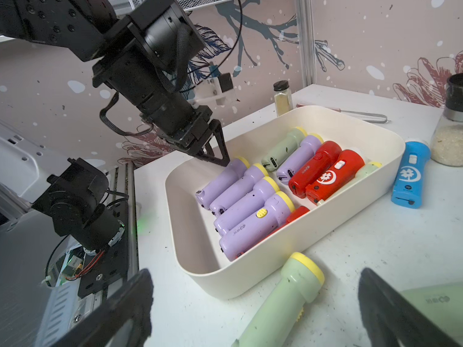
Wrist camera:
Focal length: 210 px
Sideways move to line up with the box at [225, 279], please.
That's 3.5 cm to the left.
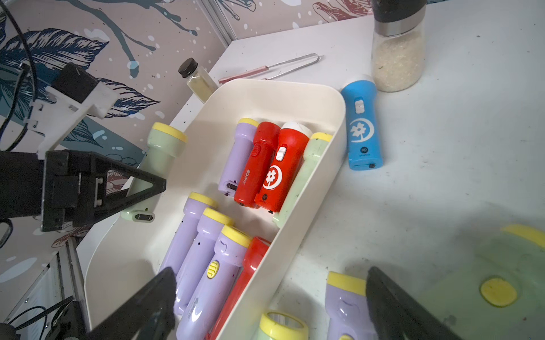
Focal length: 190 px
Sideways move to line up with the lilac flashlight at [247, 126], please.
That's 4.1 cm to the left.
